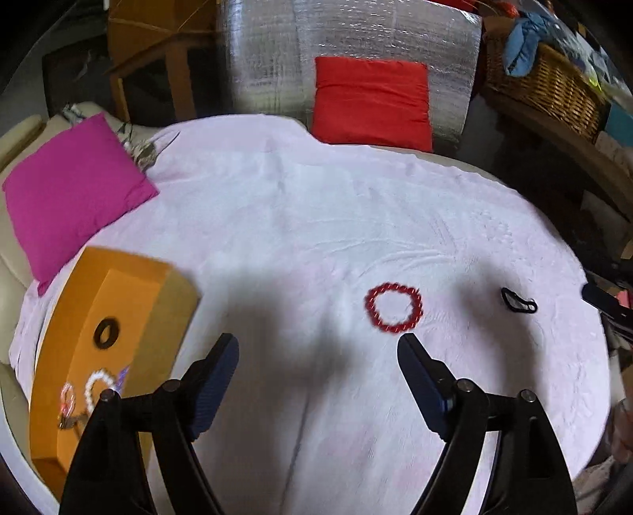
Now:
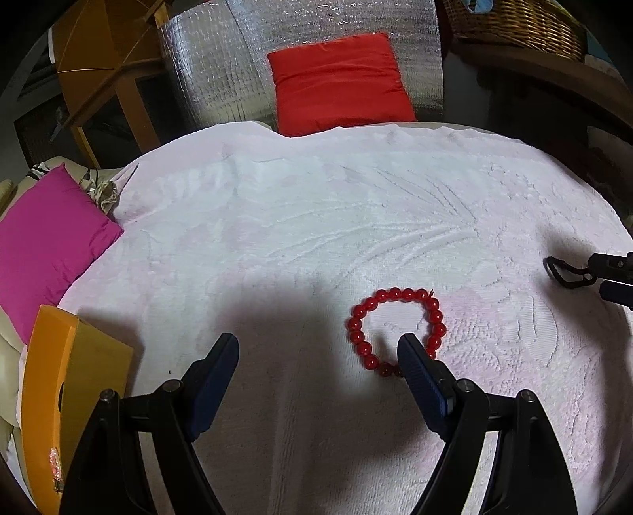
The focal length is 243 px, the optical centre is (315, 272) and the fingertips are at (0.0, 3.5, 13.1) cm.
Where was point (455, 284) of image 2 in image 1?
[433, 289]
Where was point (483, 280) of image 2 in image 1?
[451, 292]
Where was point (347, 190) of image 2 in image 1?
[370, 208]
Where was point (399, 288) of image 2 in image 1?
[399, 284]
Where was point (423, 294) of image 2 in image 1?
[412, 290]
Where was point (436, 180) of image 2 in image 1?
[436, 214]
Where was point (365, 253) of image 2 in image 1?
[380, 258]
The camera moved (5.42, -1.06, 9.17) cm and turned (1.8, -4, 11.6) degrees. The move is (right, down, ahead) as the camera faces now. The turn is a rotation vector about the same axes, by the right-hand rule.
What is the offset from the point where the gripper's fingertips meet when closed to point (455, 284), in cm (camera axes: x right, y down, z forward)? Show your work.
In image 1: (433, 289)
Lens distortion: too large to triangulate
Depth ≈ 15.6 cm
Right of the camera ≈ 10.2 cm
Down from the camera ≈ 0.9 cm
From the fingertips = (right, down, depth) − fingertips = (10.2, 0.9, 15.6) − (0.0, 3.5, 13.1) = (10.2, -2.6, 2.5) cm
Between the fingers? no
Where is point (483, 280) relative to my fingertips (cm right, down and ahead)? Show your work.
In image 1: (451, 292)
Lens distortion: too large to triangulate
Depth ≈ 15.2 cm
Right of the camera ≈ 12.6 cm
Down from the camera ≈ 0.6 cm
From the fingertips = (right, down, depth) − fingertips = (12.6, 0.6, 15.2) − (0.0, 3.5, 13.1) = (12.6, -2.9, 2.1) cm
Between the fingers? no
